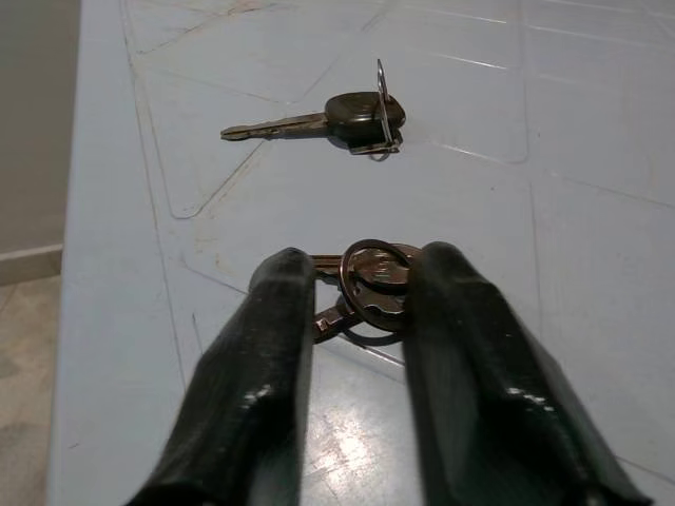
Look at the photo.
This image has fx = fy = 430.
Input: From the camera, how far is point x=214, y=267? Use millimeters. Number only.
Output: 123
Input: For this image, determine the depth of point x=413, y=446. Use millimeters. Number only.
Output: 90
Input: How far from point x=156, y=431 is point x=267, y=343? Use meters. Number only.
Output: 0.04
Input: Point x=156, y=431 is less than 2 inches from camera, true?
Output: no
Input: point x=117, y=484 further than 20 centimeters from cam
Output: no
